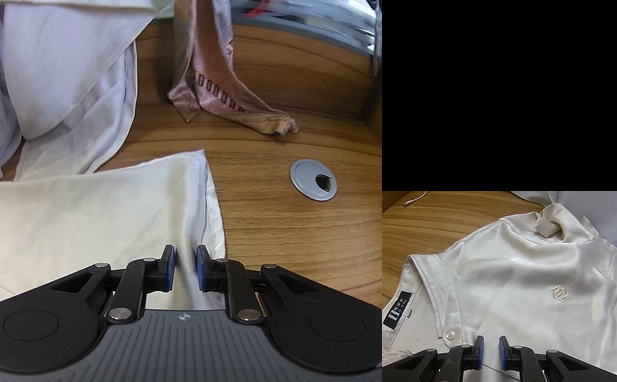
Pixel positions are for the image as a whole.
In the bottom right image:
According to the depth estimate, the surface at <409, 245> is 24.9 cm from the camera.
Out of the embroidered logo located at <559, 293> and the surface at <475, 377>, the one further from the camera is the embroidered logo located at <559, 293>.
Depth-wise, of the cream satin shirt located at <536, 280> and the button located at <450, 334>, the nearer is the button.
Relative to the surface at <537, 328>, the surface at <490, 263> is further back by 3.3 cm.
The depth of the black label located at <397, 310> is 17.4 cm.
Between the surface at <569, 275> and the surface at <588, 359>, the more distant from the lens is the surface at <569, 275>.
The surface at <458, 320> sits 17.3 cm from the camera.
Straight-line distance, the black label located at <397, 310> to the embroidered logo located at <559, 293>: 21.6 cm.
